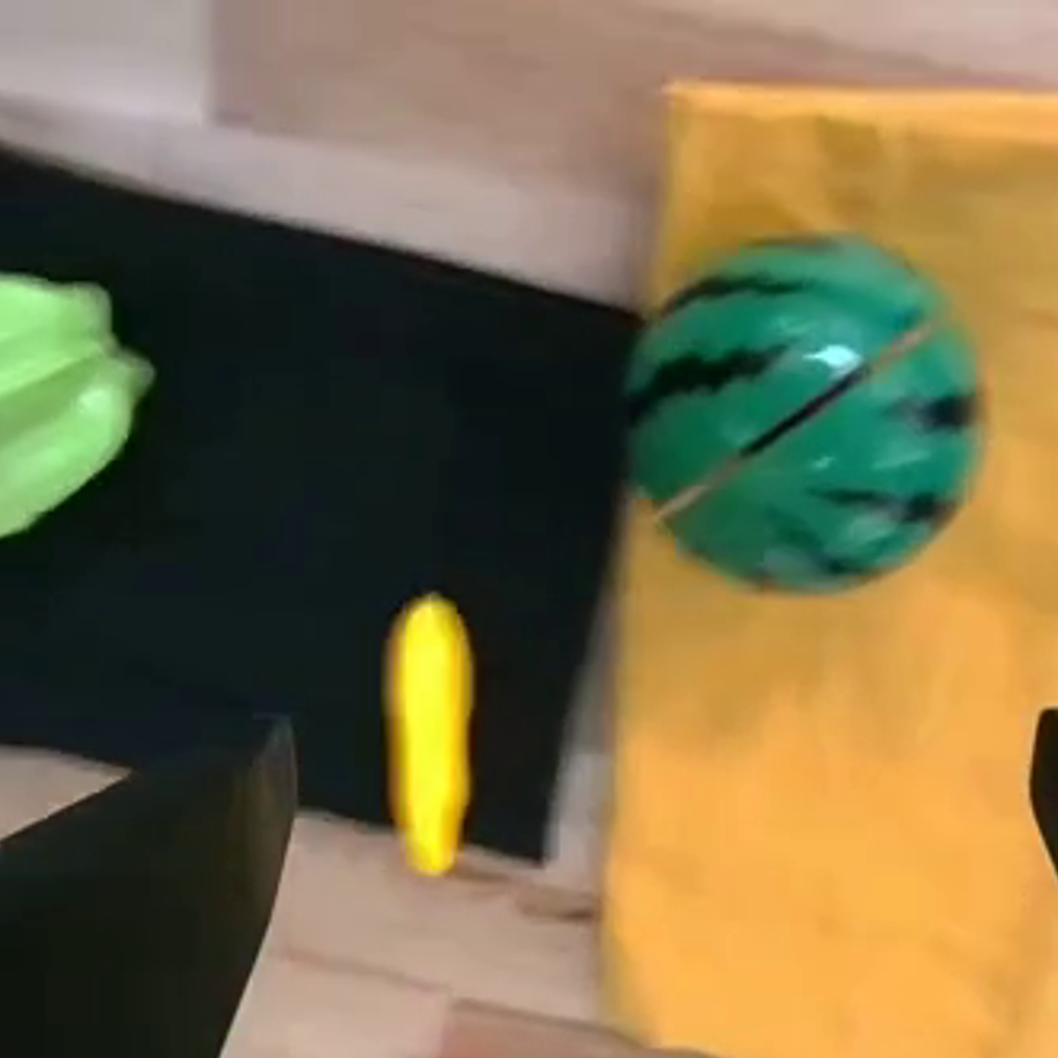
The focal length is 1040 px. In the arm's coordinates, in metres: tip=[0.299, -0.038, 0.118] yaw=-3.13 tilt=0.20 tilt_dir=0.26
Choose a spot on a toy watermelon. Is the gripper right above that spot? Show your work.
Toy watermelon: pixel (803, 365)
Going straight down, the gripper lands at: (725, 533)
Offset right in the image ≈ 0.010 m
Offset up in the image ≈ 0.027 m
Image right, in the arm's axes = (cos(yaw), sin(yaw)) = (cos(-3.13), sin(-3.13)) = (-1.000, -0.012)
Image up, in the arm's axes = (-sin(yaw), cos(yaw)) = (0.012, -1.000)
Move = offset right · image right + offset up · image up = 0.010 · (-1.000, -0.012) + 0.027 · (0.012, -1.000) = (-0.010, -0.027) m
New position = tip + move = (0.299, -0.038) + (-0.010, -0.027) = (0.289, -0.065) m
Length of the move = √((-0.010)² + (-0.027)²) = 0.029 m
Lined up (within 0.02 m)? 0.029 ≥ 0.02, so no
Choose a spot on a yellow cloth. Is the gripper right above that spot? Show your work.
Yellow cloth: pixel (848, 944)
Going straight down, the gripper lands at: (725, 533)
Offset right in the image ≈ 0.035 m
Offset up in the image ≈ -0.128 m
Image right, in the arm's axes = (cos(yaw), sin(yaw)) = (cos(-3.13), sin(-3.13)) = (-1.000, -0.012)
Image up, in the arm's axes = (-sin(yaw), cos(yaw)) = (0.012, -1.000)
Move = offset right · image right + offset up · image up = 0.035 · (-1.000, -0.012) + (-0.128) · (0.012, -1.000) = (-0.037, 0.128) m
New position = tip + move = (0.299, -0.038) + (-0.037, 0.128) = (0.262, 0.090) m
Length of the move = √((-0.037)² + 0.128²) = 0.133 m
Lined up (within 0.02 m)? 0.133 ≥ 0.02, so no
